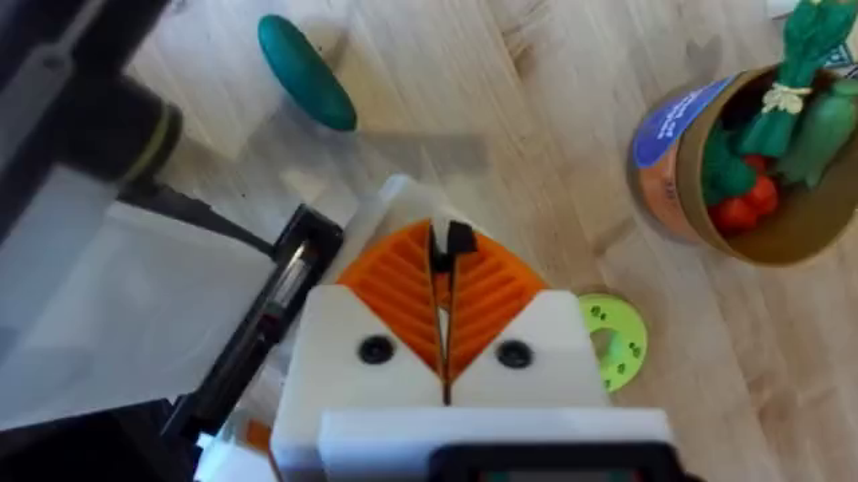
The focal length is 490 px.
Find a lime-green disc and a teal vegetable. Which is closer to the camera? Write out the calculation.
Lime-green disc: at (614, 342), depth: about 42.7 cm
Teal vegetable: at (304, 71), depth: about 33.6 cm
Compare the depths: 33.6 < 42.7
Closer to the camera: teal vegetable
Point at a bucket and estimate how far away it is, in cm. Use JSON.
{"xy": [649, 188], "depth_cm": 38.4}
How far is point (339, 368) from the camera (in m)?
0.129
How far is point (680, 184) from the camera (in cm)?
34.4
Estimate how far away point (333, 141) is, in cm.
36.8
